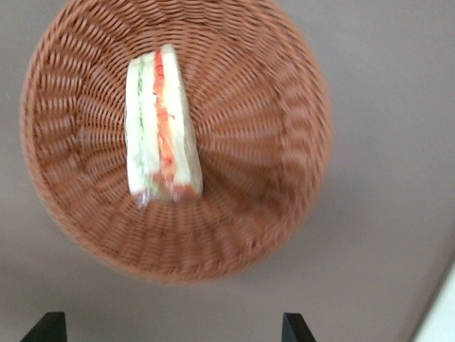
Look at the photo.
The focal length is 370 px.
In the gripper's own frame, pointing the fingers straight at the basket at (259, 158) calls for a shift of 0.07 metres right and 0.06 metres up.
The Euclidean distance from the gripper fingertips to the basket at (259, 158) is 0.25 metres.
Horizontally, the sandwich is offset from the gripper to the left.
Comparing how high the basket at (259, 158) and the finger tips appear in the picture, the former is higher.
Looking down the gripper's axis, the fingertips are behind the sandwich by 0.15 metres.
